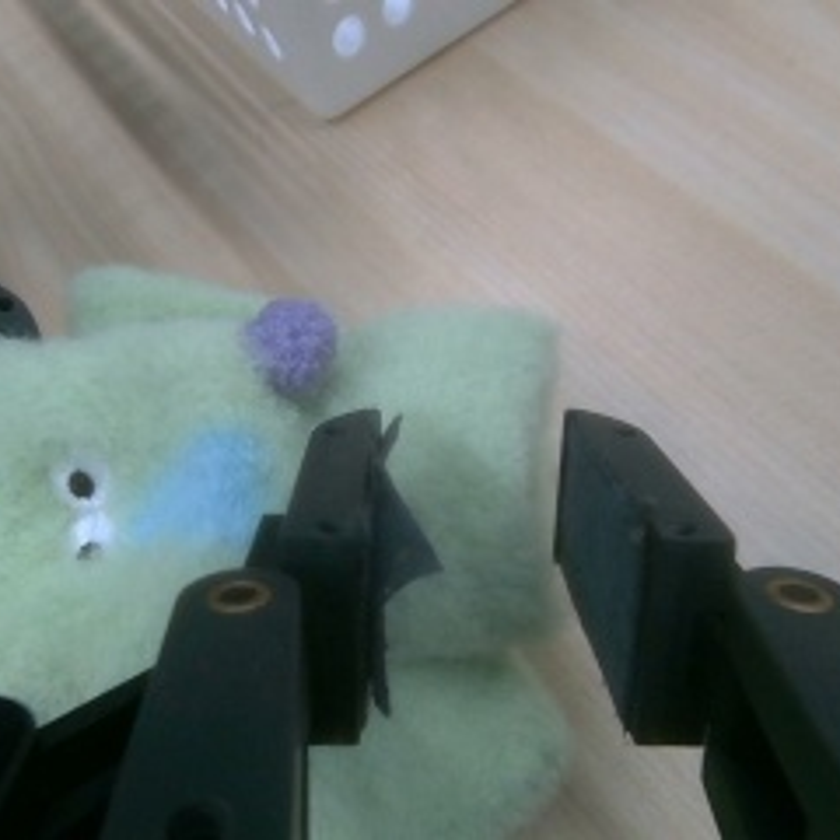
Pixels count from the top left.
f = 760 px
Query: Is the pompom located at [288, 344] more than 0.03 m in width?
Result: nope
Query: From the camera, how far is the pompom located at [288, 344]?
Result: 0.095 m
